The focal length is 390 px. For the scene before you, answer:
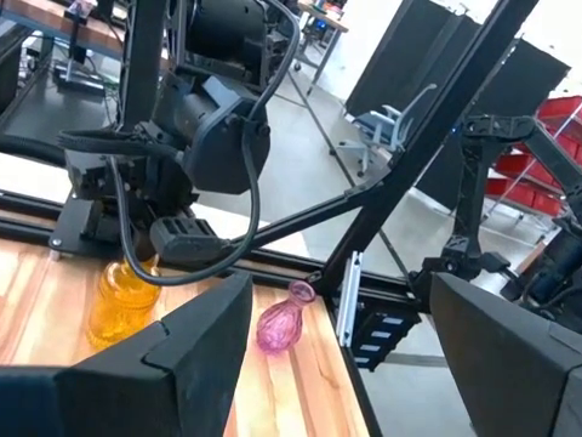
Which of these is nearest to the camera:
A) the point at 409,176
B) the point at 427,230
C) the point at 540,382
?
the point at 540,382

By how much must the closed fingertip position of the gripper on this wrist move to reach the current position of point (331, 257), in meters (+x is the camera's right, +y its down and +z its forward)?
(0.055, 0.048, 0.566)

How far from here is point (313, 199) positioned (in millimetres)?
3178

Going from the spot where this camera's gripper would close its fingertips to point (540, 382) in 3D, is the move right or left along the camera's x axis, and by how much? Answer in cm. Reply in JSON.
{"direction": "right", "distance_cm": 2.5}

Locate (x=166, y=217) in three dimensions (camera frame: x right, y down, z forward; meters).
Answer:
(-0.109, 0.000, 0.353)

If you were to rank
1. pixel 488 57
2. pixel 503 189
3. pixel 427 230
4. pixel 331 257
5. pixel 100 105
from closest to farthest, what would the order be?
pixel 488 57, pixel 331 257, pixel 100 105, pixel 427 230, pixel 503 189

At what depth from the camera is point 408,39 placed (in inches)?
170.57

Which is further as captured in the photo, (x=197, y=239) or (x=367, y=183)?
(x=367, y=183)

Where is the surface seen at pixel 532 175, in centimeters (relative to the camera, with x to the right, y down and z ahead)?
(301.0, -53.6, 470.4)

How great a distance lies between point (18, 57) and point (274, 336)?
2.13m

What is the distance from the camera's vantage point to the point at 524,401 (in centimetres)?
6.6

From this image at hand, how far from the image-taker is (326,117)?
5.10 m

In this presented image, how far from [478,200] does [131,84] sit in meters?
0.60

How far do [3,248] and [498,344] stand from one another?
1.918ft

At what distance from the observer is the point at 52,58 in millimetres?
2417

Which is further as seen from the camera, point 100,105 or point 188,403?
point 100,105

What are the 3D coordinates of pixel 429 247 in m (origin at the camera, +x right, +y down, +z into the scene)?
(1.240, 0.254, 3.436)

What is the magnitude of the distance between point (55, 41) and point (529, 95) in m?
3.79

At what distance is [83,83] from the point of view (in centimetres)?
229.2

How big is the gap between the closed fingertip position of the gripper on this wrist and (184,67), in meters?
0.25

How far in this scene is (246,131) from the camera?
0.940ft

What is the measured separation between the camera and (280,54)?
0.33 m

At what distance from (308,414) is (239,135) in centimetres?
38.1

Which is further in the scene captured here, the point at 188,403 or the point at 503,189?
the point at 503,189

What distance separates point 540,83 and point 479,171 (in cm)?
358.7

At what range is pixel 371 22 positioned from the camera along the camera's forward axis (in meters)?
4.99

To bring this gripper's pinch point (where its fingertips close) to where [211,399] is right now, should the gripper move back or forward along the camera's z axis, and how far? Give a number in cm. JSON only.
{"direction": "back", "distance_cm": 3.4}
